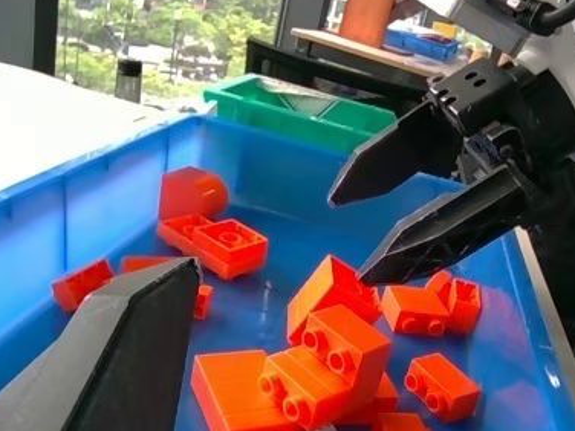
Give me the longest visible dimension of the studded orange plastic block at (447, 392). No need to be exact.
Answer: approx. 0.04 metres
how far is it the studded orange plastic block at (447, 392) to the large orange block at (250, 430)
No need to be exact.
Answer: approx. 0.09 metres
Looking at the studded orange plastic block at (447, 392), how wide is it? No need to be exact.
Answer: approx. 0.02 metres
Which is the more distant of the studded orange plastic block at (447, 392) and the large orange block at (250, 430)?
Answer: the studded orange plastic block
